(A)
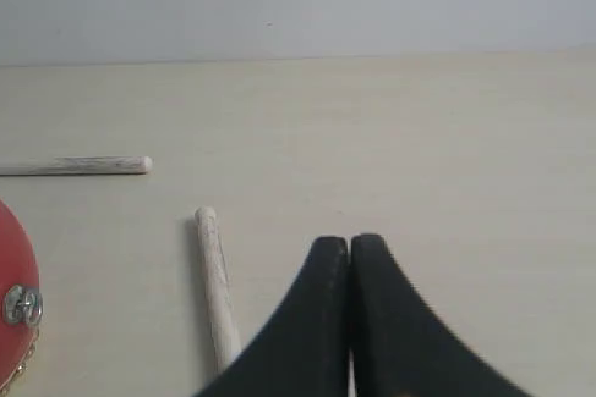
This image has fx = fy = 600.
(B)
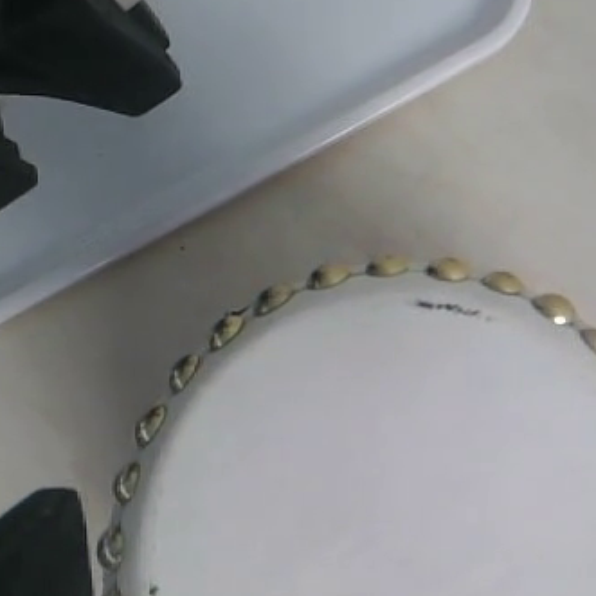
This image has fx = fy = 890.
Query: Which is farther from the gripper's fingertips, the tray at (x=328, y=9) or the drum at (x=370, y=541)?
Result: The tray
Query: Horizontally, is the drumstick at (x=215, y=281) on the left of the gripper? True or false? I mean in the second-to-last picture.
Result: True
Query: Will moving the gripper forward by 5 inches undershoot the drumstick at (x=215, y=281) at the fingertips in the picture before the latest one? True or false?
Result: True
